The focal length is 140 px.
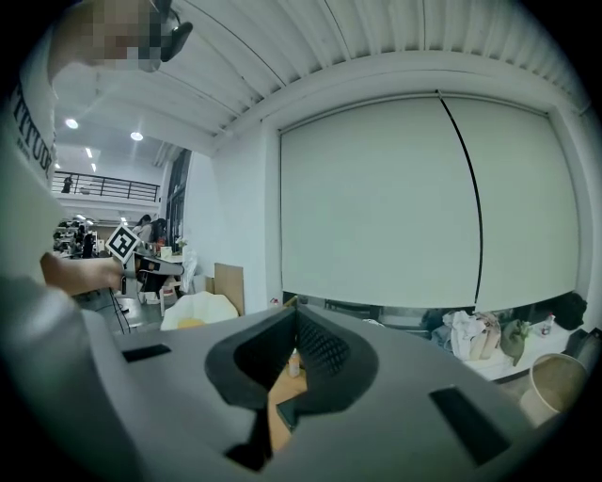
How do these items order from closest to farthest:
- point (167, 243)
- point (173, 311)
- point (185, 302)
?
1. point (173, 311)
2. point (185, 302)
3. point (167, 243)

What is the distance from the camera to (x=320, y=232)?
124.8 cm

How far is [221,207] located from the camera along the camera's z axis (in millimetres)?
1723

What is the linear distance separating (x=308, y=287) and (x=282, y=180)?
44.66 inches

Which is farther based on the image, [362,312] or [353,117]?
[362,312]

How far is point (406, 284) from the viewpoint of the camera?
0.88m

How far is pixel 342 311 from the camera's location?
5.409 feet

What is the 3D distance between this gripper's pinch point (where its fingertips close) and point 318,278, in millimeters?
1203

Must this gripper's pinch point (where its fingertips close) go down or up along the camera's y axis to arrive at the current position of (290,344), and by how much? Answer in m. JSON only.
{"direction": "down", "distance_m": 0.028}

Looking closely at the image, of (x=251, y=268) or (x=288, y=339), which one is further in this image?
(x=251, y=268)

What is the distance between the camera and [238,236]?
1.52 metres

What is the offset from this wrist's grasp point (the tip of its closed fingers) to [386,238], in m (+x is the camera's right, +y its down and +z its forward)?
(0.658, -0.057, 0.864)

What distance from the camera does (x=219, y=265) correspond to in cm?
174.6

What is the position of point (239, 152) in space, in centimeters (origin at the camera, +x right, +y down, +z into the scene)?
(-74.6, -108.2, 155.8)

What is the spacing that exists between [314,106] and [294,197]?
98.0cm

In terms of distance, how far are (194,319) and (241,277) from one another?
84.4 cm

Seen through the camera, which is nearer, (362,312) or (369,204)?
(369,204)

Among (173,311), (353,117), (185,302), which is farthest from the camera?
(185,302)

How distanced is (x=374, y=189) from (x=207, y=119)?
88.41 inches

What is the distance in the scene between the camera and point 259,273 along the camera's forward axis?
133.9 cm

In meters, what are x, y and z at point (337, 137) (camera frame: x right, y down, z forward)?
(0.357, -0.945, 1.145)

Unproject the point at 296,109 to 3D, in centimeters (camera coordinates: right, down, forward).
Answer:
(-2.2, -135.3, 118.9)

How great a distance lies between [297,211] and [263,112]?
1.22 meters

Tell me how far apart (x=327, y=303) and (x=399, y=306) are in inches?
39.73

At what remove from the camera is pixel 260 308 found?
1.34 meters

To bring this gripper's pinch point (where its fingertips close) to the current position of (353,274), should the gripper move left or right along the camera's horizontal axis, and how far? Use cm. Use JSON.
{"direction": "right", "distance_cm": 44.6}

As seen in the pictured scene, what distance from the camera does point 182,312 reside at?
1329mm
